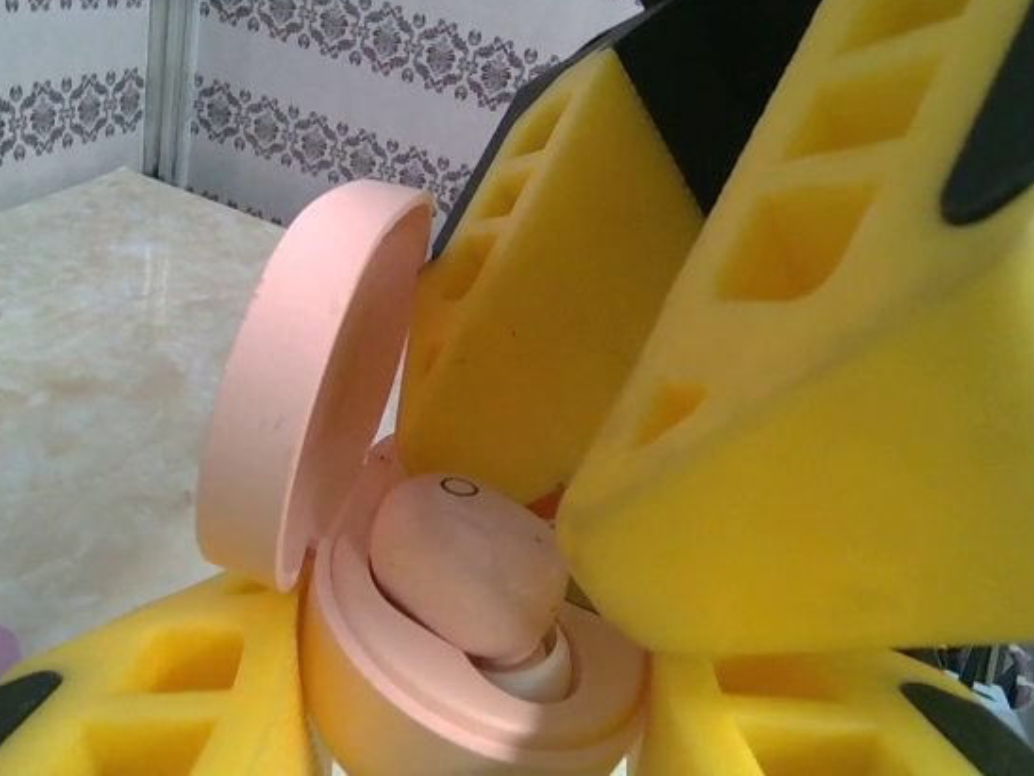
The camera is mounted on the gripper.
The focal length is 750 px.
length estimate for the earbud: 23 millimetres
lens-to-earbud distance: 73 millimetres
